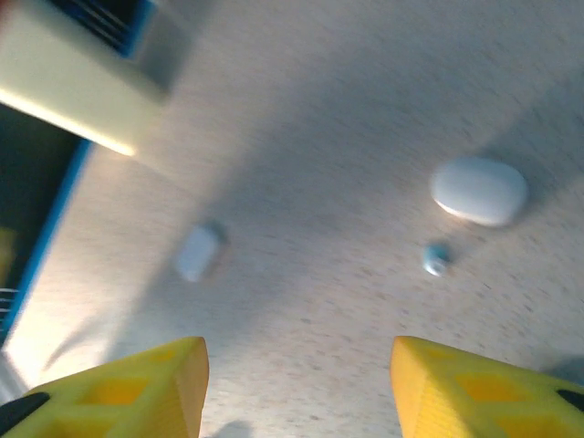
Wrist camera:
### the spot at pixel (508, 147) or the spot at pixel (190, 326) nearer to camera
the spot at pixel (508, 147)

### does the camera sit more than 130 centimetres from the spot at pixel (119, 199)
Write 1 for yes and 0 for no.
0

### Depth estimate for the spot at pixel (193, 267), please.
approx. 37.3 centimetres

